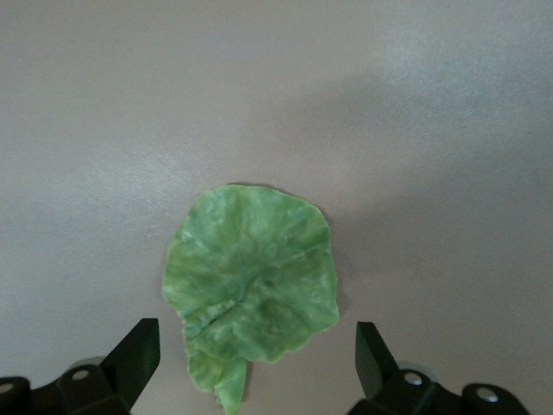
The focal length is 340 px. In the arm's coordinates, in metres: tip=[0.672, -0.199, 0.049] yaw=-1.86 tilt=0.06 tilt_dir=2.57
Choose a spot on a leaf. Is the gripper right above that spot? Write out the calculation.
Leaf: at (251, 277)
Going straight down, the gripper lands at: (263, 301)
Error right in the picture ≈ -0.008 m
Error up in the picture ≈ 0.015 m
Picture right, in the arm's axes = (cos(yaw), sin(yaw)) = (cos(-1.86), sin(-1.86)) = (-0.285, -0.958)
Picture up, in the arm's axes = (-sin(yaw), cos(yaw)) = (0.958, -0.285)
Move = error right × picture right + error up × picture up = -0.008 × (-0.285, -0.958) + 0.015 × (0.958, -0.285) = (0.017, 0.003) m
New position = tip + move = (0.672, -0.199) + (0.017, 0.003) = (0.689, -0.196) m
Length of the move = √(0.017² + 0.003²) = 0.017 m
Lined up (within 0.02 m)? 0.017 < 0.02, so yes
